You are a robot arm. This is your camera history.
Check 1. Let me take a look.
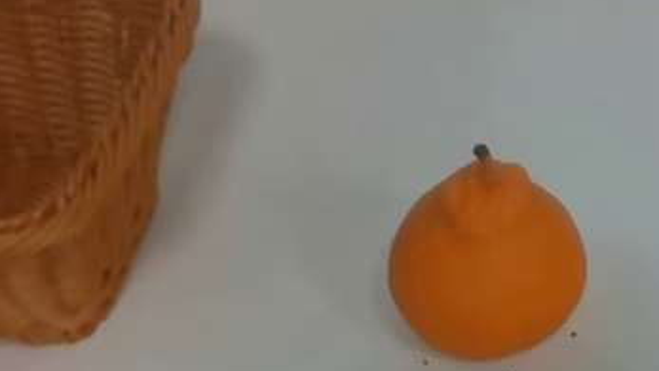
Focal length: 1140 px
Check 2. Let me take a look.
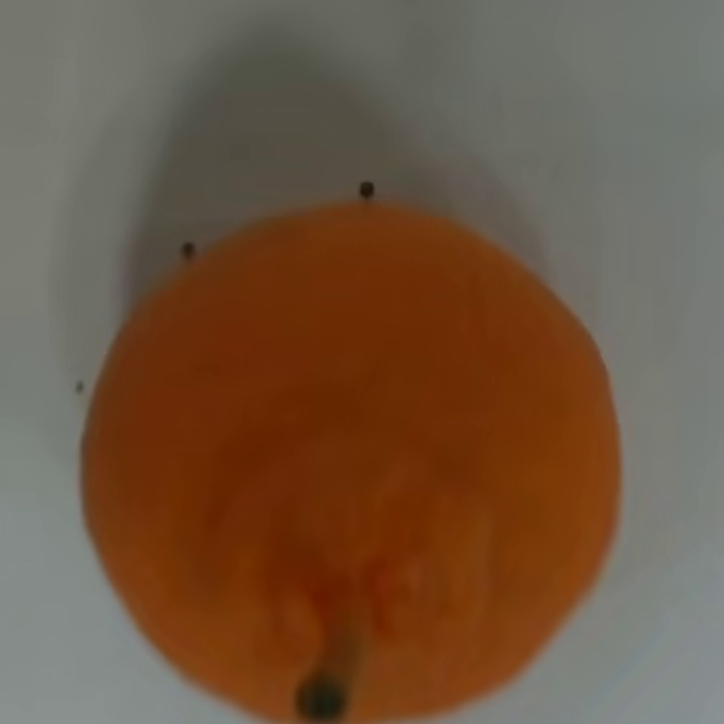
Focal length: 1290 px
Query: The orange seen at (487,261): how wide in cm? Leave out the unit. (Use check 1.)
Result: 8.1
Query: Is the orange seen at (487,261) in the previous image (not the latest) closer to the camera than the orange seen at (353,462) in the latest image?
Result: no
